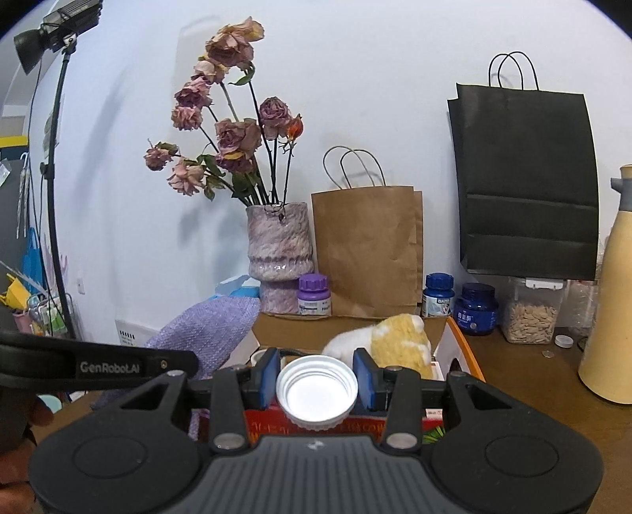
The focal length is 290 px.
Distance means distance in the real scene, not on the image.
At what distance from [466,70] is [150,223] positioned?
983 millimetres

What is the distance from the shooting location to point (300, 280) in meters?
0.55

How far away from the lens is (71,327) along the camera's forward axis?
609mm

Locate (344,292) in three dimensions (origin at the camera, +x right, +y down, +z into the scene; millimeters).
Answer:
(53, 13, 575)

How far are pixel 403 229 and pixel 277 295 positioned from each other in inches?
10.84

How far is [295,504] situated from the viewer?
39 mm

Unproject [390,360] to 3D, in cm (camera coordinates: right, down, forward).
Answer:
(6.5, 6.6, 25.0)

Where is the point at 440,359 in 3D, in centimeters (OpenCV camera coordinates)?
(17.8, 10.6, 38.9)

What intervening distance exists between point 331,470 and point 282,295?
1.773 ft

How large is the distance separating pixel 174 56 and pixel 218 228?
64.5 cm

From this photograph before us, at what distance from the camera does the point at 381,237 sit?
514 millimetres

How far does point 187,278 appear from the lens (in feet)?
2.74

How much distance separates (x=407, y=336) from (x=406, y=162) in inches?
15.98

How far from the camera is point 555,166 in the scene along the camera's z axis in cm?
33.0

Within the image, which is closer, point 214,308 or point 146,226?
point 214,308

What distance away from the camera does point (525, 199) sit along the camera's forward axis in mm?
371

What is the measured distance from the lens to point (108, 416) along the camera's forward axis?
54mm

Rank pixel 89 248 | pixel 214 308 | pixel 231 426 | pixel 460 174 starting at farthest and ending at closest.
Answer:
1. pixel 89 248
2. pixel 460 174
3. pixel 214 308
4. pixel 231 426

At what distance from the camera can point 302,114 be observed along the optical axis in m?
0.58

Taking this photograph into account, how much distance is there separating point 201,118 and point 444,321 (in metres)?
0.61

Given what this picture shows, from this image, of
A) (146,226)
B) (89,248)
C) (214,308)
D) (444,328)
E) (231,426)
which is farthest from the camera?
(89,248)

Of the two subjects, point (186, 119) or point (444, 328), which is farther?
point (186, 119)

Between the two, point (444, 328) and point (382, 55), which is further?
point (382, 55)
